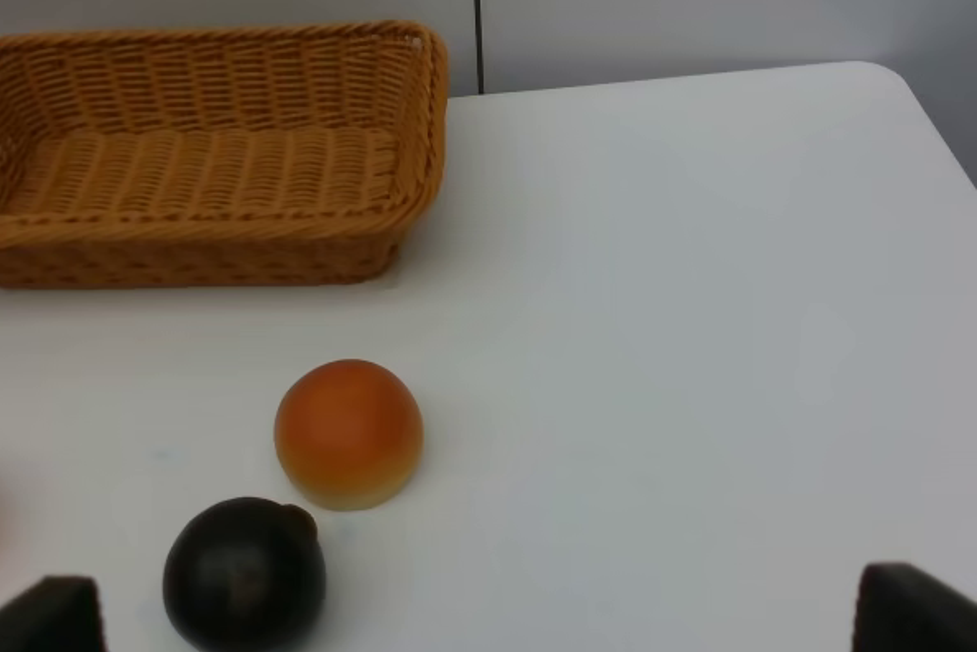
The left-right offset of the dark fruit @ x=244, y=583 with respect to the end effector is 2.9 in to the left.
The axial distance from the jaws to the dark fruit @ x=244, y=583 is 8.4 in.
